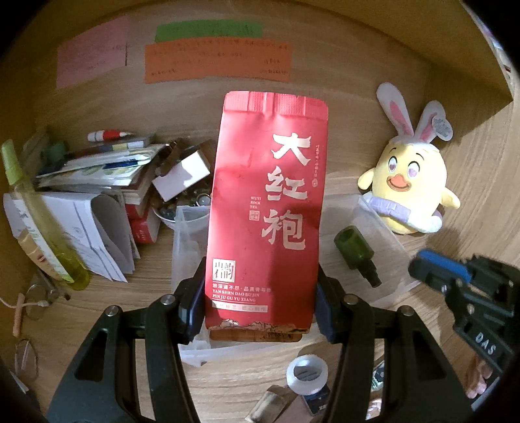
If I add a logo on one half, which half makes it overlap the yellow chick plush, right or left?
A) left
B) right
B) right
When the red packet located at (271, 150) is pulled away from the yellow chick plush, which side of the red packet located at (271, 150) goes first, left or right?
A) left
B) right
A) left
Suppose something hits the dark green bottle located at (354, 249) on the side opposite the red packet located at (271, 150). Does the dark green bottle located at (354, 249) move left or right in the image?
A) left
B) right
A) left
Adding atmospheric haze in post, where far objects fade toward gray, which of the white tape roll or the yellow chick plush would keep more of its original color?
A) the yellow chick plush
B) the white tape roll
B) the white tape roll
A person stands in front of the camera, facing it. Which of their hands, right or left, is farther from the dark green bottle located at (354, 249)?
A) right
B) left
A) right
Picture a shutter sliding down over the image from the top. Which gets covered first: the red packet located at (271, 150) or the white tape roll?
A) the white tape roll
B) the red packet
B) the red packet
